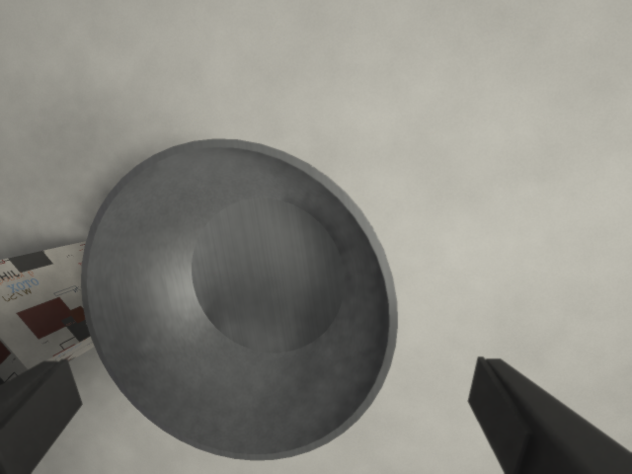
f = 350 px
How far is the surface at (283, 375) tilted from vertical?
37°
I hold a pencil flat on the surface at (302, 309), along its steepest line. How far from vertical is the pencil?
90°
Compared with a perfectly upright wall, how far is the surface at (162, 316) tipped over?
31°
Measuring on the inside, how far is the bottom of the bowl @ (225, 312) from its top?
5 centimeters
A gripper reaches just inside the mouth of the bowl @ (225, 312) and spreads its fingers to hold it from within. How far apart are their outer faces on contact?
13 centimeters
